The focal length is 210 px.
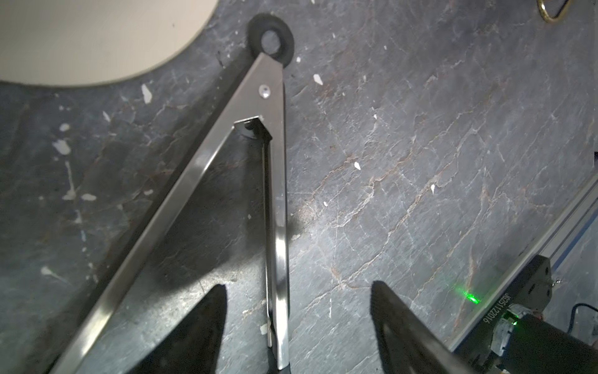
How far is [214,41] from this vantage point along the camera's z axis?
9.5cm

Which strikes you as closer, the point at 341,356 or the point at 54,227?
the point at 54,227

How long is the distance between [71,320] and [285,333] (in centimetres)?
9.4

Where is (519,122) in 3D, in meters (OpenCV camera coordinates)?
(0.218, -0.052, 0.205)

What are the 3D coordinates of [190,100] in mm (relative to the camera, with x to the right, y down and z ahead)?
(-49, -33, 94)

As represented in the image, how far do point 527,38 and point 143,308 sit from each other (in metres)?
0.349

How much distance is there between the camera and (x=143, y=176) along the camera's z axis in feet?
0.297

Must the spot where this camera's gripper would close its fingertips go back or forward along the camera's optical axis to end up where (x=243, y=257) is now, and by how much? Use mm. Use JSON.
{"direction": "forward", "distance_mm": 17}

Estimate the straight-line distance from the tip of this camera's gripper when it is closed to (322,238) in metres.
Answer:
0.042

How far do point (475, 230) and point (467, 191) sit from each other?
0.143 feet

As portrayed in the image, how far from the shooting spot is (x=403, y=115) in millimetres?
145

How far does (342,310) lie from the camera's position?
0.146 meters

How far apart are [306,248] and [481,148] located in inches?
7.10

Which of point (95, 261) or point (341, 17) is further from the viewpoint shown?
point (341, 17)

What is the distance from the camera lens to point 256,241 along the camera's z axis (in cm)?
11.5

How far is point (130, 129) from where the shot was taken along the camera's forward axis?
8.7 centimetres

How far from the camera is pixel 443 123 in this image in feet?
0.532

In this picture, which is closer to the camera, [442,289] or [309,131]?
[309,131]

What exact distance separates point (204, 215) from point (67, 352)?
6.6 centimetres

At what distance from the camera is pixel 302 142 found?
0.118 meters

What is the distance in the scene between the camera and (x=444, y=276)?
18.9 centimetres

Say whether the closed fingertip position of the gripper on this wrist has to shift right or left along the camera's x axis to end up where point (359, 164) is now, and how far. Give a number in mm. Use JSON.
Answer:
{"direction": "right", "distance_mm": 39}

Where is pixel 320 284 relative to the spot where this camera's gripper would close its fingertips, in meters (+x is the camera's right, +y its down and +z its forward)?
(0.014, 0.014, 0.040)

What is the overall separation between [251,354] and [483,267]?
0.235 meters

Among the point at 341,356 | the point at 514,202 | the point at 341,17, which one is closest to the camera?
the point at 341,17

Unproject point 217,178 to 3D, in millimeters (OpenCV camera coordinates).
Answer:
(-40, 0, 103)

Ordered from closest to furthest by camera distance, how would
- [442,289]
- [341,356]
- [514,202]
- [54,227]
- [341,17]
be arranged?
1. [54,227]
2. [341,17]
3. [341,356]
4. [442,289]
5. [514,202]
